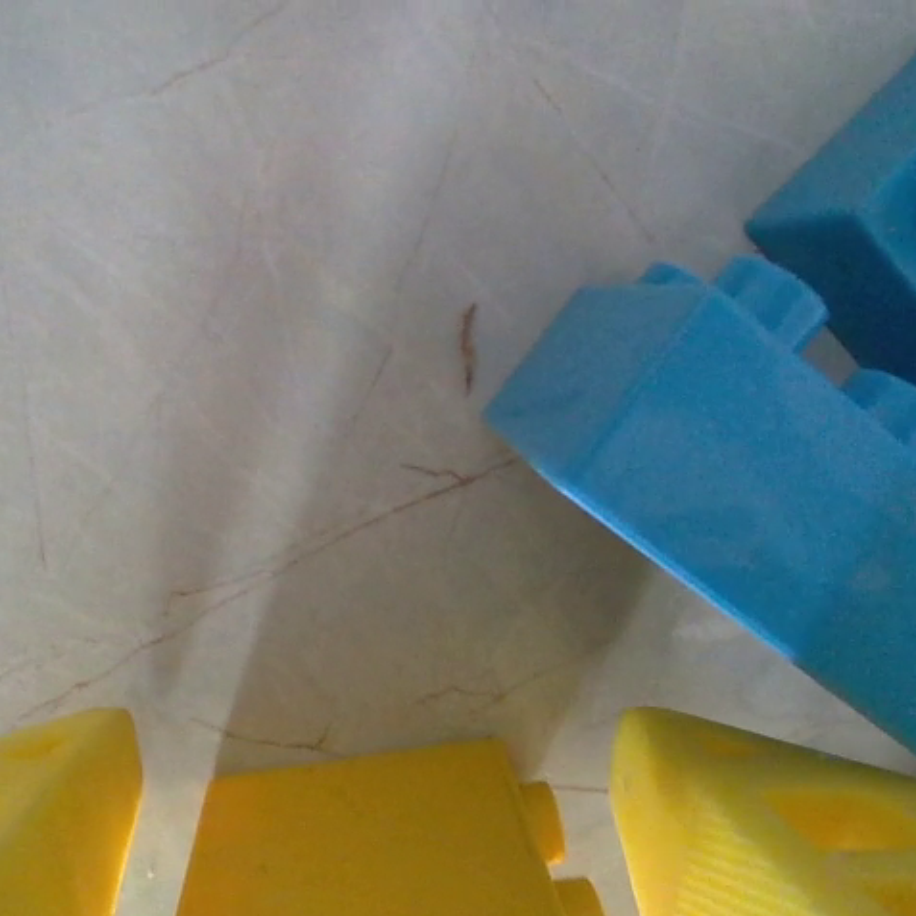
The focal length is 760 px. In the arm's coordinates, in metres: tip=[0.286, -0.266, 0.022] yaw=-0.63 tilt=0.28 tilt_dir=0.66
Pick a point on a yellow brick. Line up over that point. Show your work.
Yellow brick: pixel (361, 836)
Where the gripper would land: (375, 748)
Error right in the image ≈ -0.002 m
Error up in the image ≈ -0.004 m
Image right, in the arm's axes = (cos(yaw), sin(yaw)) = (cos(-0.63), sin(-0.63)) = (0.808, -0.589)
Image up, in the arm's axes = (-sin(yaw), cos(yaw)) = (0.589, 0.808)
Move = error right * image right + error up * image up = -0.002 * (0.808, -0.589) + (-0.004) * (0.589, 0.808) = (-0.004, -0.002) m
Goal = tip + move = (0.286, -0.266) + (-0.004, -0.002) = (0.282, -0.268) m
Distance to move = sqrt((-0.004)^2 + (-0.002)^2) = 0.004 m
Lined up to begin with (within 0.02 m)? 0.004 < 0.02, so yes
